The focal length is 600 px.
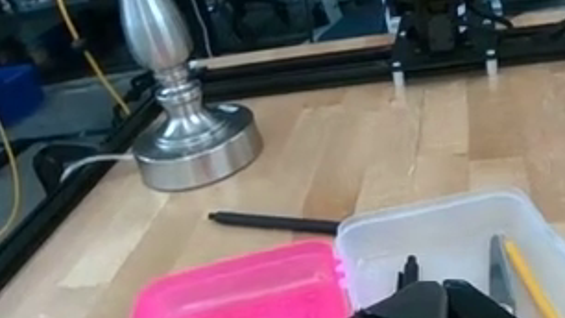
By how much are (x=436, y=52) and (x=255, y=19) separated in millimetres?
2963

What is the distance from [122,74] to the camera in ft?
10.06

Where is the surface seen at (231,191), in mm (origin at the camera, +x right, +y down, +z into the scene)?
(-46, 32, 581)

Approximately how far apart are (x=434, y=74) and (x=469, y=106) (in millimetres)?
100

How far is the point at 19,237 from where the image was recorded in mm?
572

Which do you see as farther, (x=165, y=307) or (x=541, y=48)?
(x=541, y=48)

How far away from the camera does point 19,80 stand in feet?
12.36

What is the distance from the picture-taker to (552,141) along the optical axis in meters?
0.51

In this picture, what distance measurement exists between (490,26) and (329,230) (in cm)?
38.1

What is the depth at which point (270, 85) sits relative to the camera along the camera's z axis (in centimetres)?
77.6

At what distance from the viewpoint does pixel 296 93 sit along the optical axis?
0.76 m

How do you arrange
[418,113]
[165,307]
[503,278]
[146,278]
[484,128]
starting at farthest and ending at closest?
[418,113], [484,128], [146,278], [165,307], [503,278]

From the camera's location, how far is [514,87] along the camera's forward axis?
0.63 meters

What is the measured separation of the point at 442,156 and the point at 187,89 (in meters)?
0.26

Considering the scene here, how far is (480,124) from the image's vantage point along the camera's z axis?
57.6 centimetres

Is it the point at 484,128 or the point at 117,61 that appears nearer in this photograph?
the point at 484,128

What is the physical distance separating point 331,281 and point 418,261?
62 mm

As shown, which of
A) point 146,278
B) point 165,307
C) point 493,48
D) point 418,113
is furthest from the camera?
point 493,48

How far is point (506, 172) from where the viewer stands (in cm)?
48.8

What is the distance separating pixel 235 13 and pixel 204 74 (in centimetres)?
279.4

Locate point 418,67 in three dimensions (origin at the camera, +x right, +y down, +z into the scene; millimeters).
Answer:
(161, -108, 702)

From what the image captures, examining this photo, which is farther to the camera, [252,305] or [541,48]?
[541,48]

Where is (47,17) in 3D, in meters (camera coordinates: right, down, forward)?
(-0.817, -0.493, 2.286)
